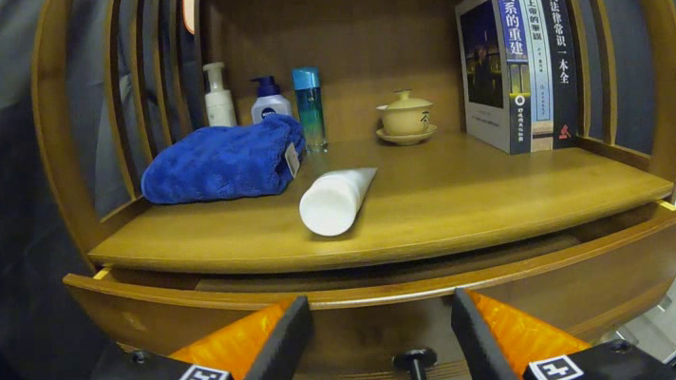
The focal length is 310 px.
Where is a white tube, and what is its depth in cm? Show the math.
Location: (332, 199)
Opposite edges: (311, 185), (359, 207)
Size in pixels = √((359 - 311)² + (207 - 185)²) = 53 px
Real size ≈ 3.7 cm
Distance from the camera = focal length × real size / size in pixels = 310 × 3.7 / 53 = 21.6 cm
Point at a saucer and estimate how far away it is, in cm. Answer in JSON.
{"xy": [412, 139], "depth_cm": 46.4}
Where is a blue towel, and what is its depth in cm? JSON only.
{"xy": [222, 165], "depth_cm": 29.4}
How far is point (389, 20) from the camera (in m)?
0.49
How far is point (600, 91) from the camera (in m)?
0.31
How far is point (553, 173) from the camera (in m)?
0.28
